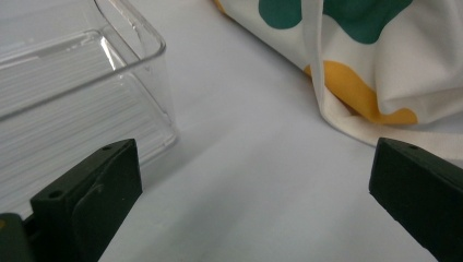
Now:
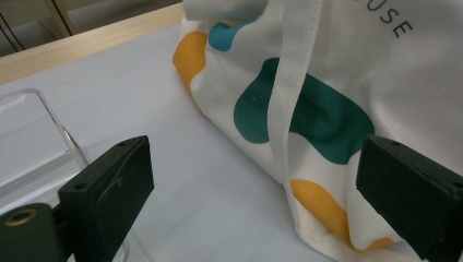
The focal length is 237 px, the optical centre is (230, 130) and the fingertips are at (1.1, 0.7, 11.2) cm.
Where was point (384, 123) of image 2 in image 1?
out of view
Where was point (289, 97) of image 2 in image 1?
out of view
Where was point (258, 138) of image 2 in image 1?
[284, 23]
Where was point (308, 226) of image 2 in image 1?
[331, 107]
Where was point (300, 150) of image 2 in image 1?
[328, 32]
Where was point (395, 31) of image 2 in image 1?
out of view
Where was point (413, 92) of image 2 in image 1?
out of view
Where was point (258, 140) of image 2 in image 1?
[284, 25]
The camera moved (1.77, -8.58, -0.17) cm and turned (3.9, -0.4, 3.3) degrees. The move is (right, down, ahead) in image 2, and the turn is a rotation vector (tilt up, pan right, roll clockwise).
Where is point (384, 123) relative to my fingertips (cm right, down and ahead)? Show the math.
Match in image 1: out of view, so can't triangulate
Depth by eye ~ 15.0 cm
Right of the camera ~ 9.9 cm
Down from the camera ~ -0.4 cm
From the fingertips = (right, down, depth) - fingertips = (9.9, -0.4, 15.0) - (1.1, 0.7, 11.2) = (8.8, -1.1, 3.8) cm
Between the fingers? no
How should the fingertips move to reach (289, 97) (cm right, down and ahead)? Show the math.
Match in image 1: out of view, so can't triangulate
Depth by eye ~ 14.5 cm
Right of the camera = (x - centre x) * depth / focal length = (289 - 230) * 14.5 / 237 = 3.6 cm
Down from the camera = (y - centre y) * depth / focal length = (97 - 130) * 14.5 / 237 = -2.0 cm
From the fingertips = (right, down, depth) - fingertips = (3.6, -2.0, 14.5) - (1.1, 0.7, 11.2) = (2.5, -2.7, 3.3) cm
Between the fingers? no
